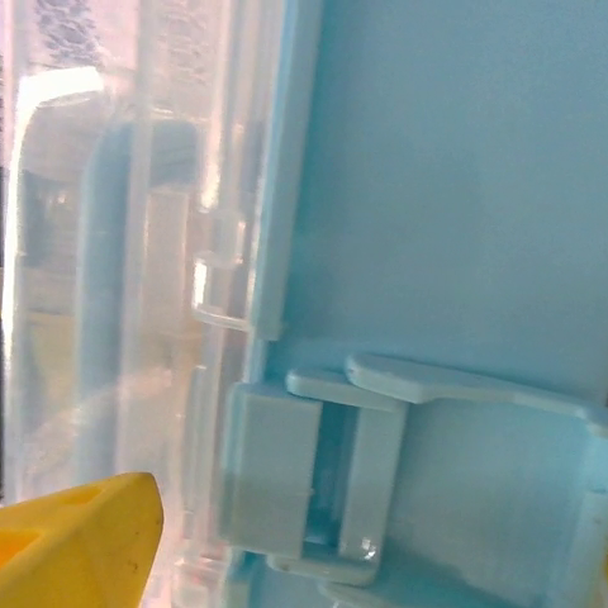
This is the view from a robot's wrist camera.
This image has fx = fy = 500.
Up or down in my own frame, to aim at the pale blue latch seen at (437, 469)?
up
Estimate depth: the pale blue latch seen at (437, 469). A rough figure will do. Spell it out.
eight centimetres
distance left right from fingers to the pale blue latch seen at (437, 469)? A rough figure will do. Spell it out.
right one centimetre
